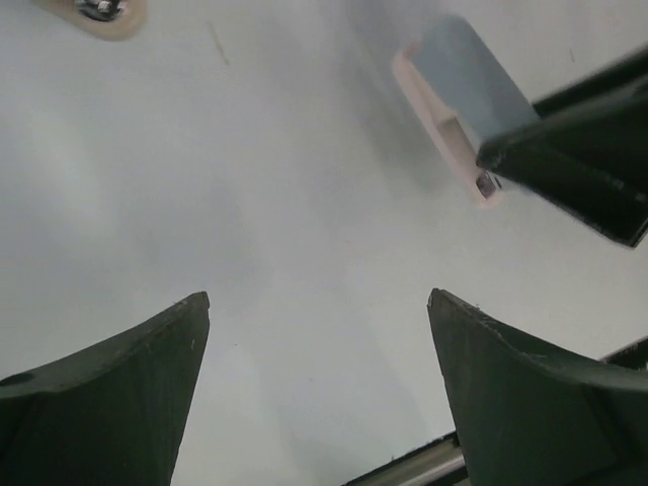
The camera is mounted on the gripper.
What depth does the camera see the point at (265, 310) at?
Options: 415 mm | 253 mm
253 mm
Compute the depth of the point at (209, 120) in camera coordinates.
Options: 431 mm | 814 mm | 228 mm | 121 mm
228 mm
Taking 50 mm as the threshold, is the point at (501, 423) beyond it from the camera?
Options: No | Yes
Yes
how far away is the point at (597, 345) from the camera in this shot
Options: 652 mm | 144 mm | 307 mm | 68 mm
307 mm
